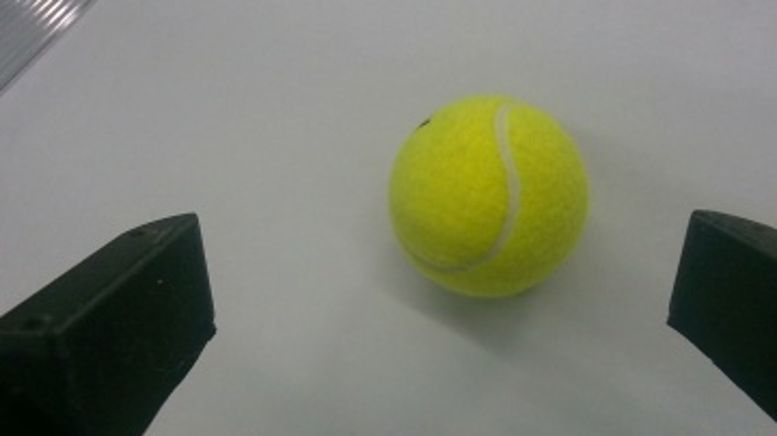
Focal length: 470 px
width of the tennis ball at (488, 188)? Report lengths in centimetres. approximately 6.1 centimetres
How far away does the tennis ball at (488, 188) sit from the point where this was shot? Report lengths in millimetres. approximately 128 millimetres
